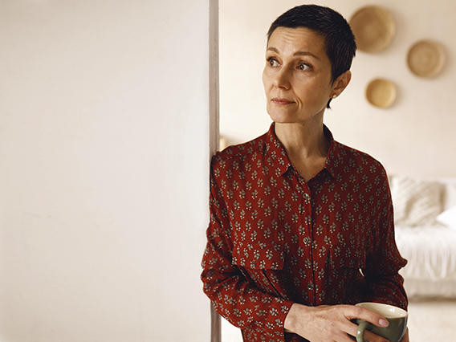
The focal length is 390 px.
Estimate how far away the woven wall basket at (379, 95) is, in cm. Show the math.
Edge pixels: (365, 93), (396, 93)
Real size ≈ 31.0 cm
Apparent size = 396 − 365 = 31 px
Distance from the camera = focal length × real size / apparent size = 390 × 31.0 / 31 = 390.0 cm
